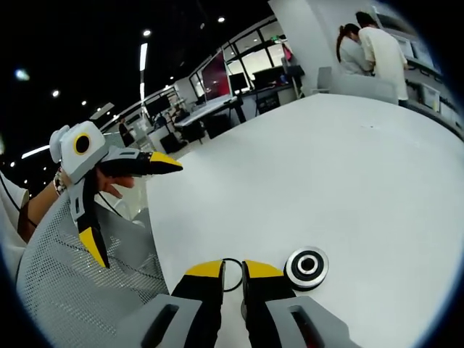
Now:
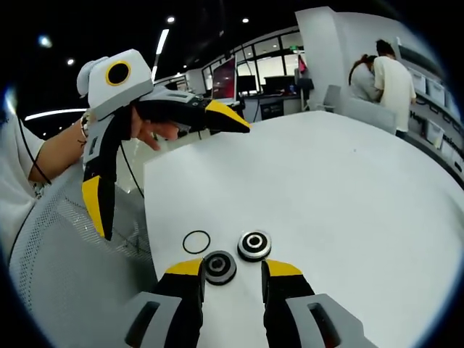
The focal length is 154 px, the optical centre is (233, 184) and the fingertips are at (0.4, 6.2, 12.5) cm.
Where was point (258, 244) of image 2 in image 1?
[313, 269]
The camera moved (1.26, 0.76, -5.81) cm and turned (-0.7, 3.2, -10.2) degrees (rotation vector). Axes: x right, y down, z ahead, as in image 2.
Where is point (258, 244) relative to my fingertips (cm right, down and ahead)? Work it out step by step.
Same point in image 1: (313, 269)
Lens distortion: too large to triangulate
Estimated depth ≈ 17.6 cm
Right of the camera ≈ 3.0 cm
Down from the camera ≈ 7.4 cm
Offset = (right, down, depth) - fingertips = (3.0, 7.4, 17.6) - (0.4, 6.2, 12.5) = (2.6, 1.2, 5.1) cm
Would the fingertips close on that exact spot? no
